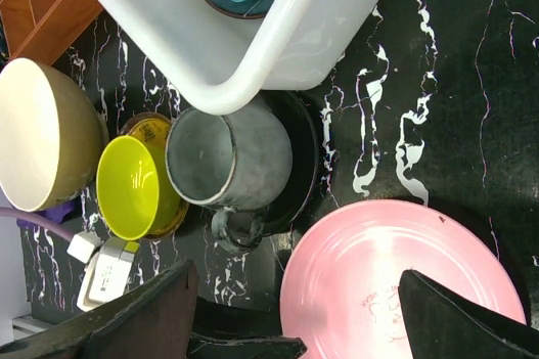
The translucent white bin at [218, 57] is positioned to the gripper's left.
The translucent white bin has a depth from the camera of 12.1 in.
